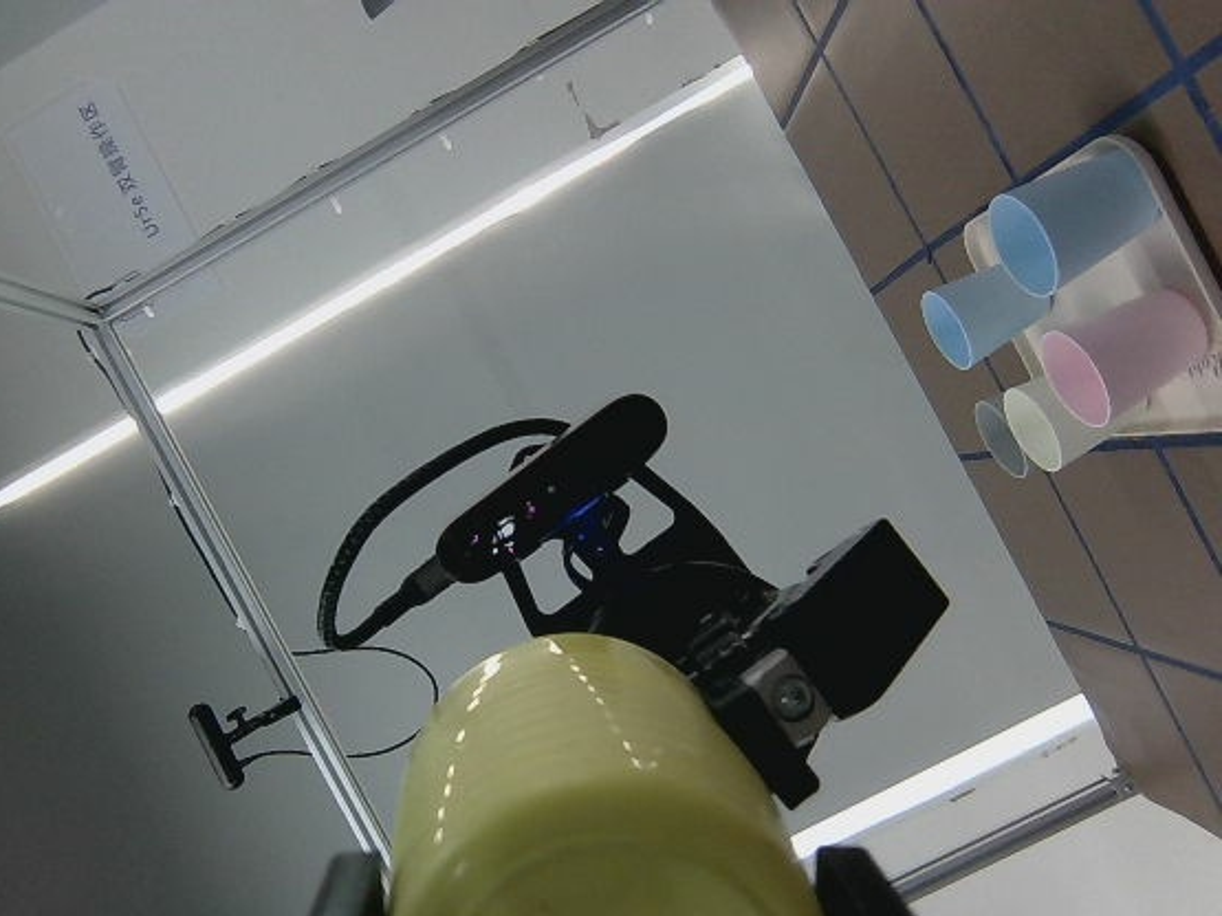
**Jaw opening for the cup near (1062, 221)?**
Around 6.5 centimeters

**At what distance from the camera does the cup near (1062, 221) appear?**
Around 65.6 centimeters

